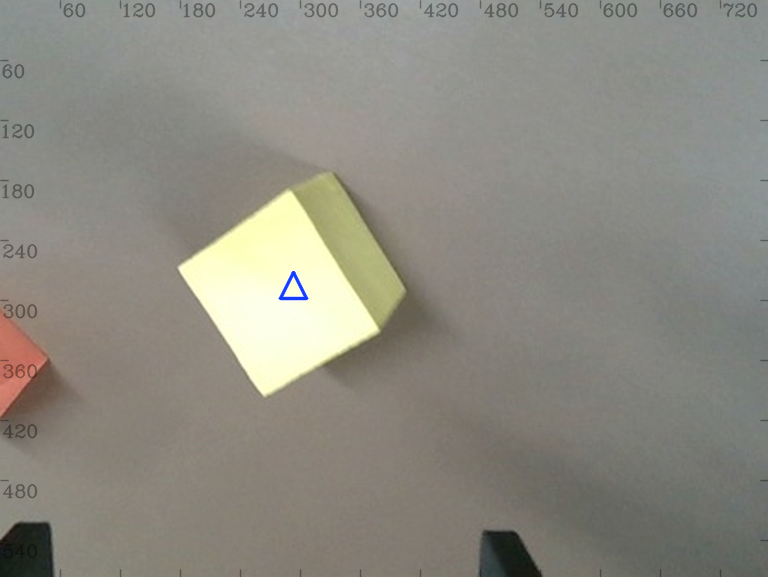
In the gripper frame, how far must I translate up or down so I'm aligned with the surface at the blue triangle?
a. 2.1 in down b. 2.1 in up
b
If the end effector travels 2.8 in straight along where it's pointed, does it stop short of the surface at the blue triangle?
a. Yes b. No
a
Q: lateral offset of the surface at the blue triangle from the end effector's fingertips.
0.1 in right
